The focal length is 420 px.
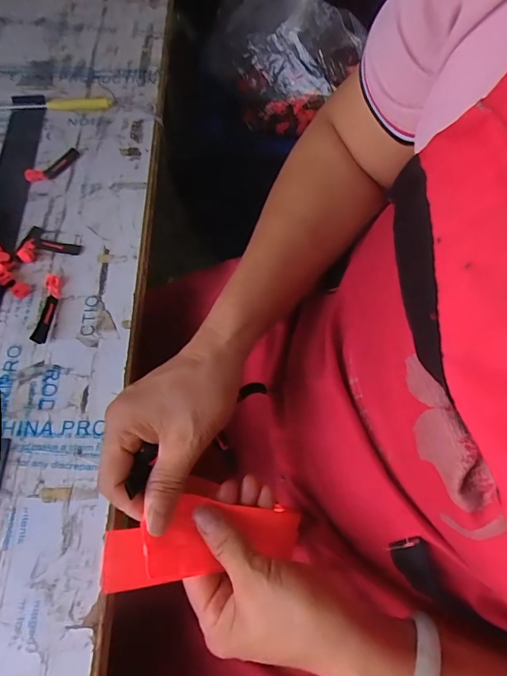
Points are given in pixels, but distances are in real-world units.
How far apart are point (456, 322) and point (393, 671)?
0.629 ft

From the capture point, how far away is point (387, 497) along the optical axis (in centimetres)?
28.0

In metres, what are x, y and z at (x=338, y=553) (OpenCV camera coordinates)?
(0.064, 0.162, 0.319)

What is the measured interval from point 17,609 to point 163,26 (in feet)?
2.208

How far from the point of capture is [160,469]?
262 mm

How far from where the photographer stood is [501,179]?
16.9 cm

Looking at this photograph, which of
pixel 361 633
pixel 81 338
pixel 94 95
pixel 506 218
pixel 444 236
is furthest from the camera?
pixel 94 95

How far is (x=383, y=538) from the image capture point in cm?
28.7

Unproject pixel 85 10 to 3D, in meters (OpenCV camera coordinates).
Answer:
(-0.232, -0.451, 0.584)

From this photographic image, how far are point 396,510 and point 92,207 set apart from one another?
15.78 inches

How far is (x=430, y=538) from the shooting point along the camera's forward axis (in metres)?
0.265

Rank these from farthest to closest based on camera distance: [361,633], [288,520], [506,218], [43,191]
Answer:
[43,191] → [288,520] → [361,633] → [506,218]

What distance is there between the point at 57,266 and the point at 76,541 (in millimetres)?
251

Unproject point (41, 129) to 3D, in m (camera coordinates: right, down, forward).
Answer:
(-0.245, -0.241, 0.490)

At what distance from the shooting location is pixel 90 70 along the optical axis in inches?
21.09

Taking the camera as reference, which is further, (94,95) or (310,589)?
(94,95)

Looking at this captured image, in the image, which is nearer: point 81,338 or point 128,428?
point 128,428

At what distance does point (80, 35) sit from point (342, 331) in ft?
1.821

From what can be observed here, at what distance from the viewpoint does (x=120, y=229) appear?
1.429 ft

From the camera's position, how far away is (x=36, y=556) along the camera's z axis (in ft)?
1.011

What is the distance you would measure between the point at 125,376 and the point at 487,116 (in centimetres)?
31.3

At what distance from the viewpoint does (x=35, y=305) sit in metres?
0.397

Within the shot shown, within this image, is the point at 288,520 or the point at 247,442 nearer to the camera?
the point at 288,520
